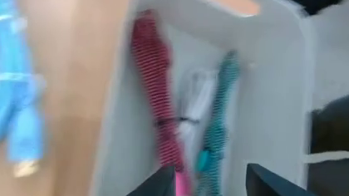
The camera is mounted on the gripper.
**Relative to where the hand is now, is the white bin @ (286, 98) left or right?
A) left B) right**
B) right

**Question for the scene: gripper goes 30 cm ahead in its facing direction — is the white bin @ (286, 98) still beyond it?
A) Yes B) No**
B) No

